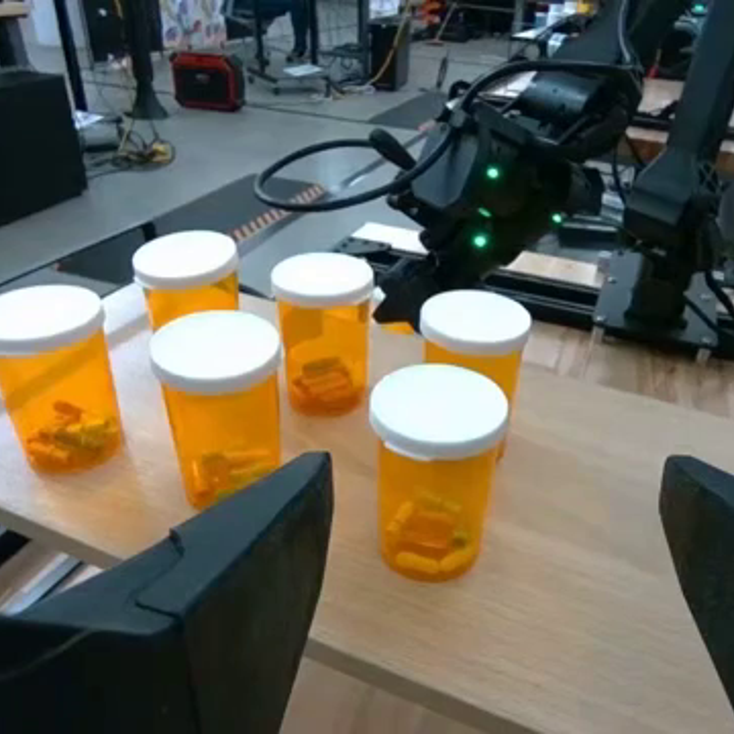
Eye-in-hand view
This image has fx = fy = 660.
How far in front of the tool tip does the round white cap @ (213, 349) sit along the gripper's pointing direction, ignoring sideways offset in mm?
about 123mm
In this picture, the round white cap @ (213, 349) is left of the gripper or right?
left
